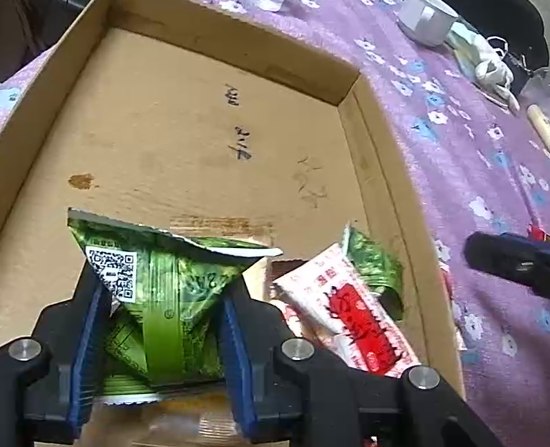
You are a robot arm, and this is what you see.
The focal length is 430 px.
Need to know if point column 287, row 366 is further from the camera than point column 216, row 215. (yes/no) No.
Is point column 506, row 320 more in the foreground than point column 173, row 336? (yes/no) No.
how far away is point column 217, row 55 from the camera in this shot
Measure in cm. 29.5 cm.
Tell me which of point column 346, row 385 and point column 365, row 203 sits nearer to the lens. Point column 346, row 385.
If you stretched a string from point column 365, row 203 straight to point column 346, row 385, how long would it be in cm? 20.6 cm.
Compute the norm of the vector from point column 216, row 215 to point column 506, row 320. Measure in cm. 22.5 cm.
